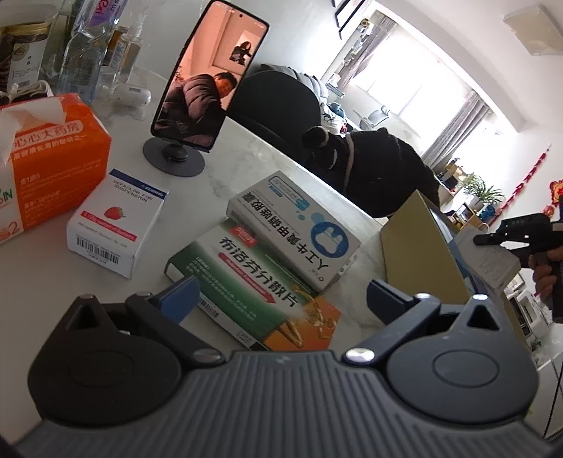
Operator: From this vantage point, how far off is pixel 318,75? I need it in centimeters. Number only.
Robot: 308.3
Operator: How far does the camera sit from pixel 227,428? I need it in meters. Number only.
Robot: 0.036
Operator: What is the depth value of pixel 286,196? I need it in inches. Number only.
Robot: 11.4
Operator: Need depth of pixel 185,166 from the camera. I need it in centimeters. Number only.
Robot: 30.8
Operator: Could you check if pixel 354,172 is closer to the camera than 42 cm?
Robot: No
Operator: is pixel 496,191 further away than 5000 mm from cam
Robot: No
